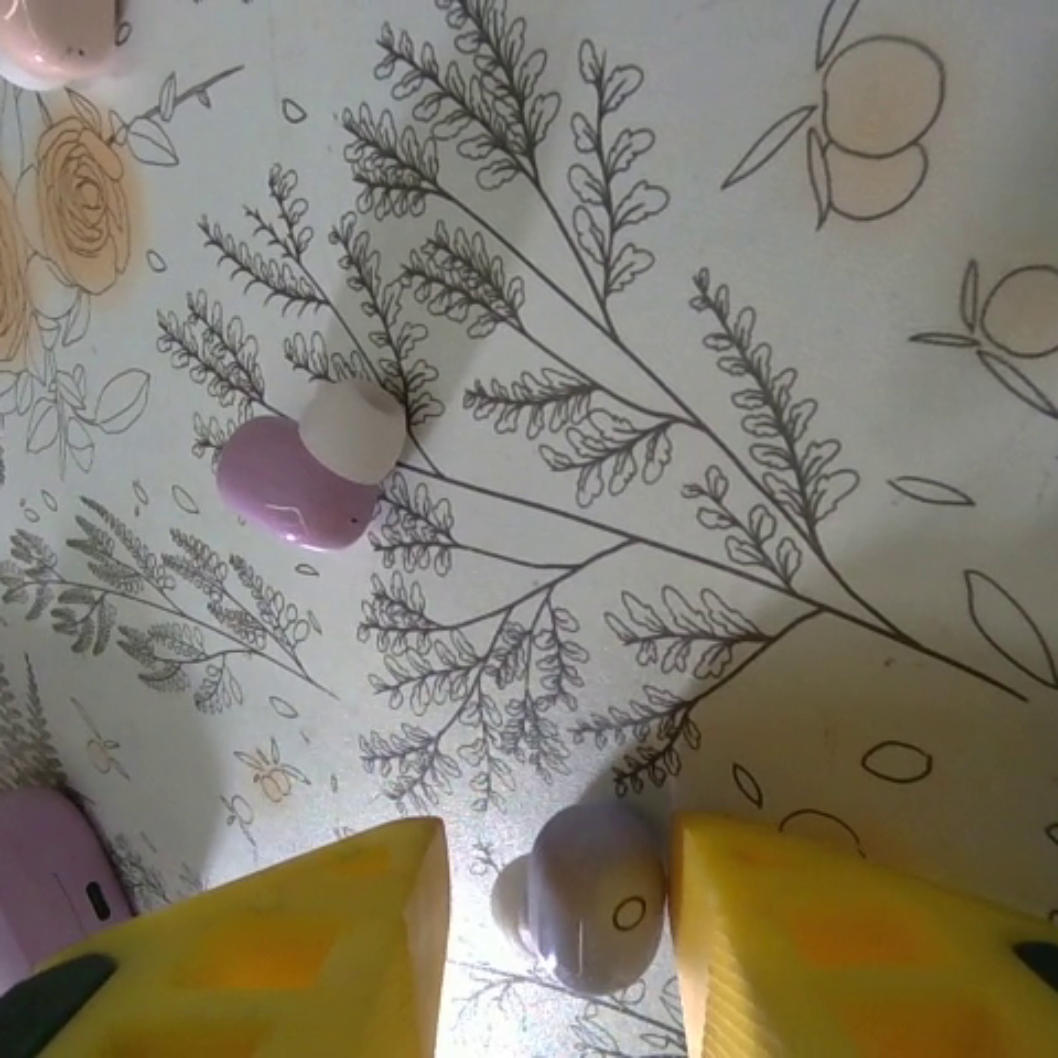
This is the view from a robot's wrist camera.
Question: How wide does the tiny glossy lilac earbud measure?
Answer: Around 0.017m.

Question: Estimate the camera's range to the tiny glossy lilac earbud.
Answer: Around 0.089m.

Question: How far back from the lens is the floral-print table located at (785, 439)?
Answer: Around 0.078m.

